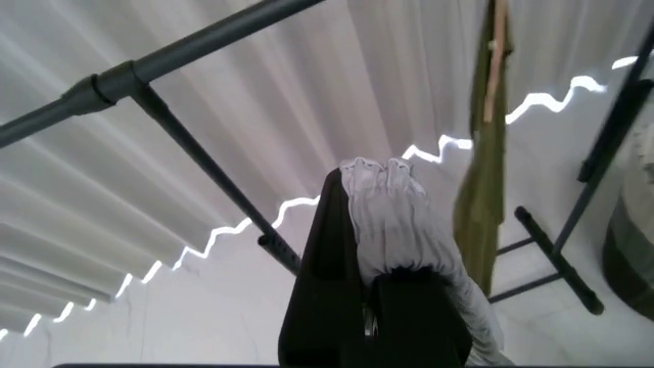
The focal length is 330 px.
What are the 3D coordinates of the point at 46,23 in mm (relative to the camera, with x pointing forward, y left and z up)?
(756, 637, 369)

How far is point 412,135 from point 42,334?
6.659ft

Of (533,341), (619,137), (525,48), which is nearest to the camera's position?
(619,137)

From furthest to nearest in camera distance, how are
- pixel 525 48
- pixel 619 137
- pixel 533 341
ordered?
pixel 525 48
pixel 533 341
pixel 619 137

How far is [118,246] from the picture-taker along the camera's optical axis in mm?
1441

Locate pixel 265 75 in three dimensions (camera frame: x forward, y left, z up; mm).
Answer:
(1059, 190, 348)

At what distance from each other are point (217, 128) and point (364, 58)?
558 mm

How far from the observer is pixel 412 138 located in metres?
1.494

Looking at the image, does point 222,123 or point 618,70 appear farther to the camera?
point 618,70

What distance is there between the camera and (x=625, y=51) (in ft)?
4.609

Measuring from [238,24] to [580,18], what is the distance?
4.765ft

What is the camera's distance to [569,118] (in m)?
1.448

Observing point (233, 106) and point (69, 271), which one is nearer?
point (233, 106)

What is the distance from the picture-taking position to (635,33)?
1336 millimetres

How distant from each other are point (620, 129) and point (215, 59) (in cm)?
97.9

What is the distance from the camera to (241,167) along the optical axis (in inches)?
52.51

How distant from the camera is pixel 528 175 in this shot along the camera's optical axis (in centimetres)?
134.4

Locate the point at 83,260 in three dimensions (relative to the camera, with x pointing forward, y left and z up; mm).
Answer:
(1442, 1058, -333)

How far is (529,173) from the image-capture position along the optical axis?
1351 mm

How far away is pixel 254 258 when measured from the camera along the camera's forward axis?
150.7 cm

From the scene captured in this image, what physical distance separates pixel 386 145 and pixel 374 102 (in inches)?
9.89

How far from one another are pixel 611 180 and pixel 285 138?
1.242 m

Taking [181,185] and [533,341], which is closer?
[533,341]
